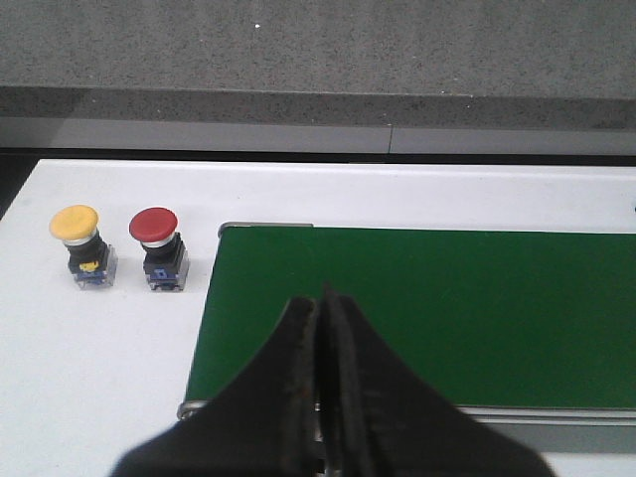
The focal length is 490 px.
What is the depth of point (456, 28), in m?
0.613
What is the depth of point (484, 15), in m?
0.639
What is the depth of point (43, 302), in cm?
43.8
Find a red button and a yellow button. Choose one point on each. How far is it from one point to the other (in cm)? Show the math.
Red button: pixel (153, 224), depth ≈ 40.5 cm
Yellow button: pixel (74, 223), depth ≈ 40.6 cm
Offset across the image ≈ 6.5 cm
Depth offset = 40.6 − 40.5 = 0.1 cm
Straight-line distance = √(offset across the image² + depth offset²) = √(6.5² + 0.1²) = 6.5 cm
